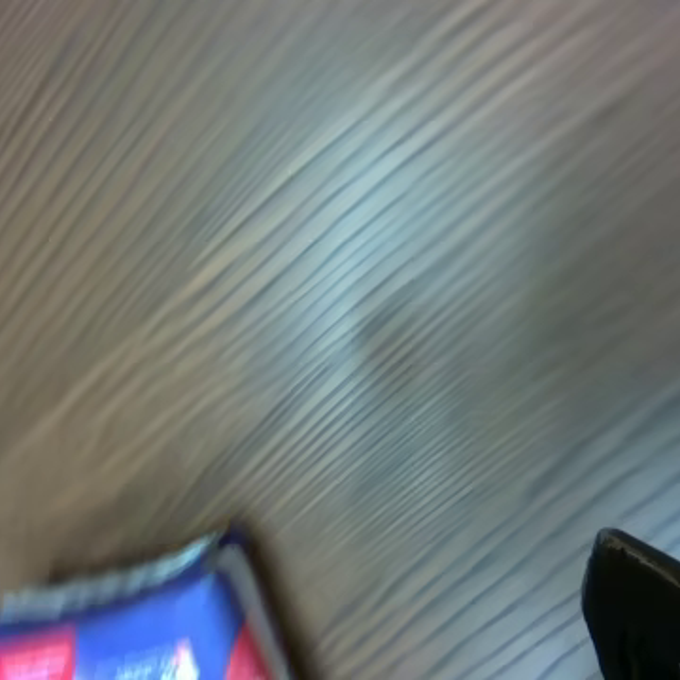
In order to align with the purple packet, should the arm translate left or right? Left
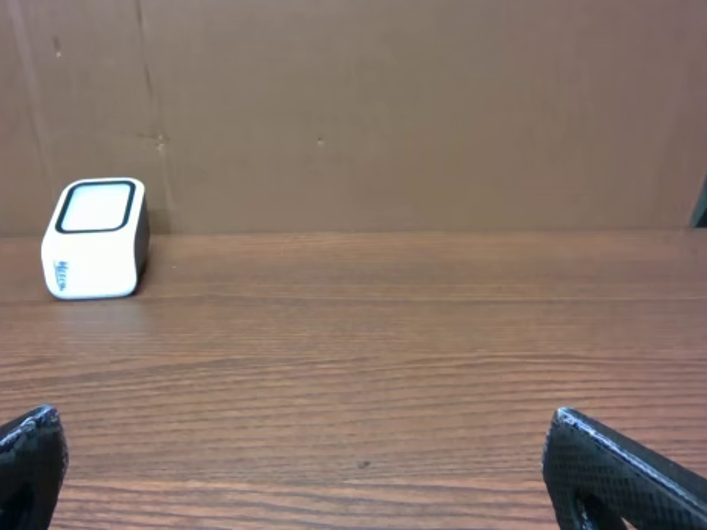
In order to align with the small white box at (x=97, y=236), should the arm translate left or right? Left
